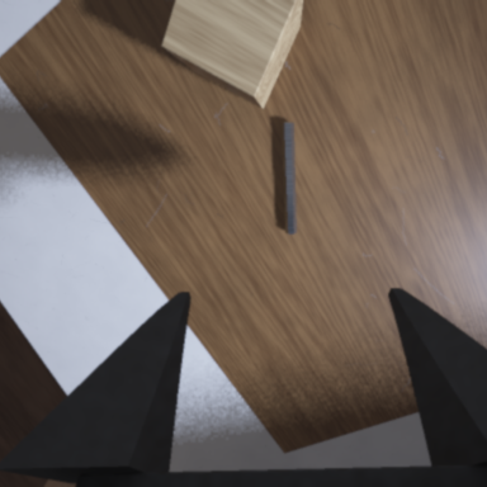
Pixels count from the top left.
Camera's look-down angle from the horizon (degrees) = 68
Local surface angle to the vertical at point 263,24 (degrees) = 90
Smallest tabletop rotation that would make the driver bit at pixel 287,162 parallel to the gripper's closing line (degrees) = 87
